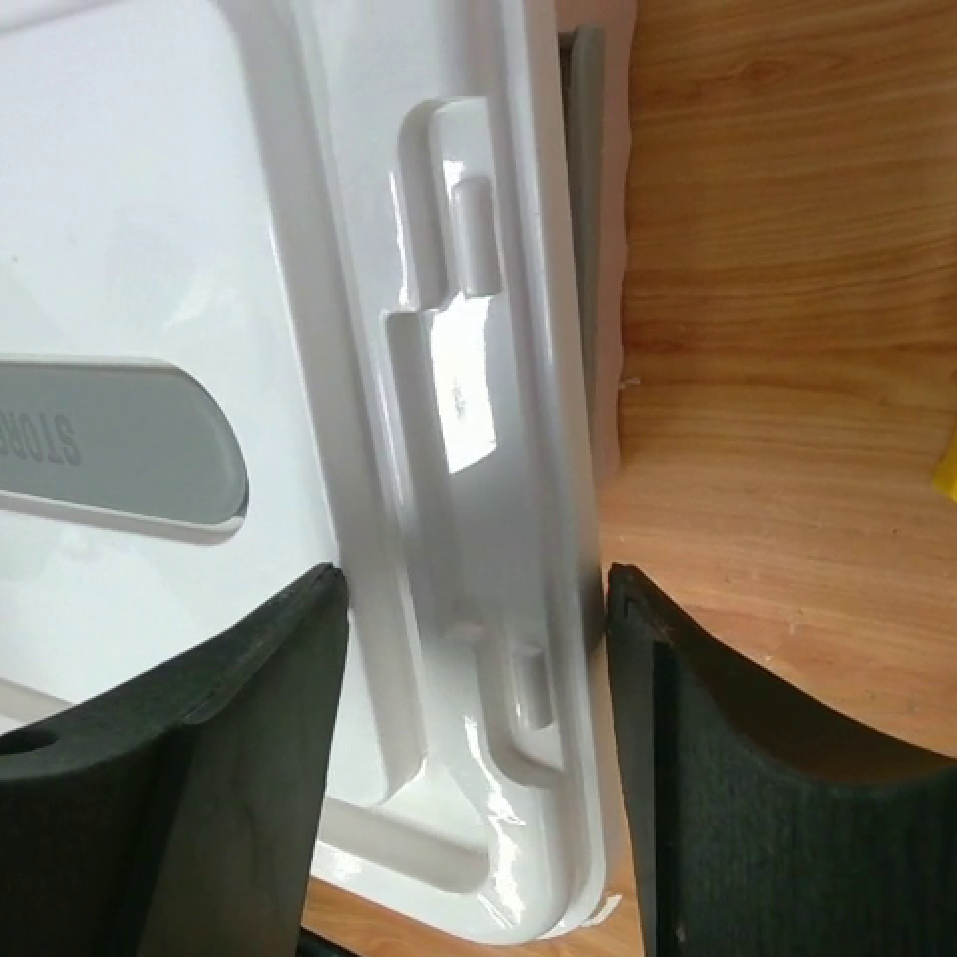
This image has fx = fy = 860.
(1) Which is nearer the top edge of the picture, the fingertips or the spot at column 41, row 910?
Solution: The fingertips.
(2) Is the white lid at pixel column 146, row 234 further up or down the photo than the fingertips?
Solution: Up.
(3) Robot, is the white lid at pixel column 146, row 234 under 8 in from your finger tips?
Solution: Yes.
